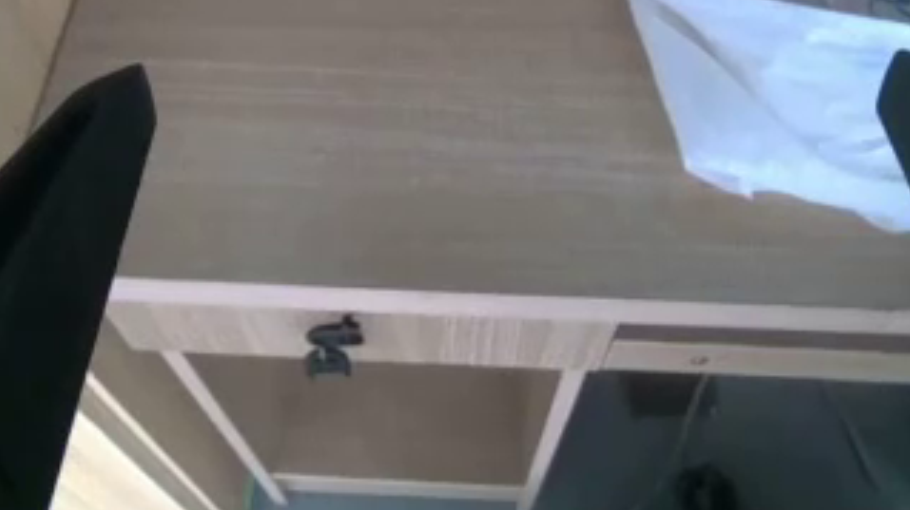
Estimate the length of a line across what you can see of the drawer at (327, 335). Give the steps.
Real size ≈ 27.1 cm
Endpoints: (117, 326), (605, 347)
Size in the image = √((605 − 117)² + (347 − 326)²) = 488 px
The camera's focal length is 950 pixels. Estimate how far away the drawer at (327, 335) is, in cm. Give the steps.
Depth = focal length × real size ÷ size in the image = 950 × 27.1 ÷ 488 = 52.8 cm
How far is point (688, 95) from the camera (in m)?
0.447
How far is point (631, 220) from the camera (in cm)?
46.1
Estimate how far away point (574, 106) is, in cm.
49.7
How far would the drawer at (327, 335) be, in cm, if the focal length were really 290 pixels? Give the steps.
Depth = focal length × real size ÷ size in the image = 290 × 27.1 ÷ 488 = 16.1 cm
